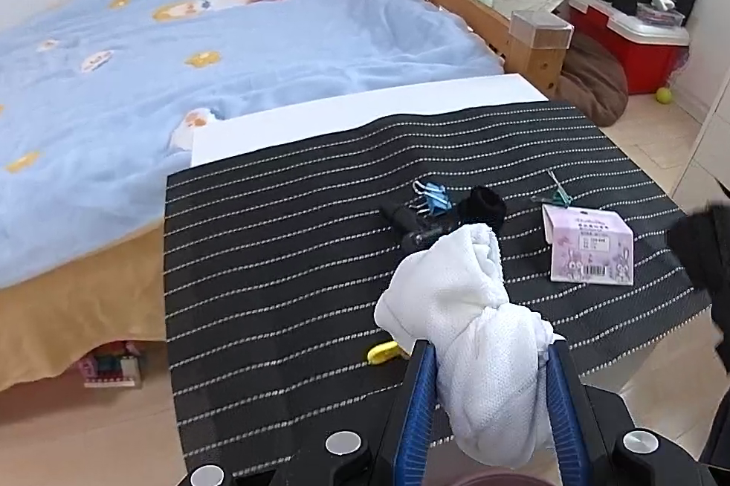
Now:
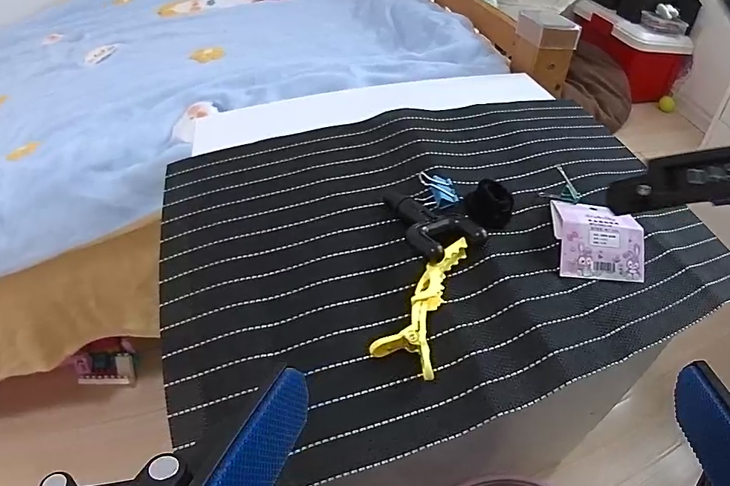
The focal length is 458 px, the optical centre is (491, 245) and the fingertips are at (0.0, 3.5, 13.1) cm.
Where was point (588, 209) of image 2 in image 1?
[578, 213]
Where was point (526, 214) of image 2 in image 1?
[518, 219]
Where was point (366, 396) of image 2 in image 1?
[367, 400]
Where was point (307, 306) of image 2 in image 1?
[307, 315]
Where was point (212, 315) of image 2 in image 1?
[217, 325]
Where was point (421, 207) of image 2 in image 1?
[415, 215]
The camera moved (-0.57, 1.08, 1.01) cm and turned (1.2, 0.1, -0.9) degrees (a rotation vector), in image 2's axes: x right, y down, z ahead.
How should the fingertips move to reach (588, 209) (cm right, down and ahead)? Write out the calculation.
Match in image 1: (578, 213)
Lens distortion: small
Without the rotation = (578, 213) rotated by (-1.2, -0.1, 0.9) degrees = (577, 224)
Disparity in y = 224 - 209 = 15 px
Pixels from centre = 224 - 245 = -21 px
Depth = (focal length * move down - pixels from centre * move ahead) / disparity = (458 * 1.08 - (-21) * 1.01) / 15 = (494.64 - (-21.21)) / 15 = 515.85 / 15 = 34.4 cm
Right of the camera = (x - centre x) * depth / focal length = (588 - 491) * 34.4 / 458 = 7.3 cm
Down from the camera = (y - centre y) * depth / focal length = (209 - 245) * 34.4 / 458 = -2.7 cm
From the fingertips = (right, down, depth) - fingertips = (7.3, -2.7, 34.4) - (0.0, 3.5, 13.1) = (7.3, -6.2, 21.3) cm
Would the fingertips close on that exact spot? no
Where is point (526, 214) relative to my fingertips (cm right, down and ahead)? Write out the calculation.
Match in image 1: (518, 219)
Lens distortion: small
Without the rotation = (518, 219) rotated by (-1.2, -0.1, 0.9) degrees = (518, 229)
Disparity in y = 229 - 214 = 15 px
Pixels from centre = 229 - 245 = -16 px
Depth = (focal length * move down - pixels from centre * move ahead) / disparity = (458 * 1.08 - (-16) * 1.01) / 15 = (494.64 - (-16.16)) / 15 = 510.8 / 15 = 34.1 cm
Right of the camera = (x - centre x) * depth / focal length = (526 - 491) * 34.1 / 458 = 2.6 cm
Down from the camera = (y - centre y) * depth / focal length = (214 - 245) * 34.1 / 458 = -2.3 cm
From the fingertips = (right, down, depth) - fingertips = (2.6, -2.3, 34.1) - (0.0, 3.5, 13.1) = (2.6, -5.8, 21.0) cm
Would the fingertips close on that exact spot? no
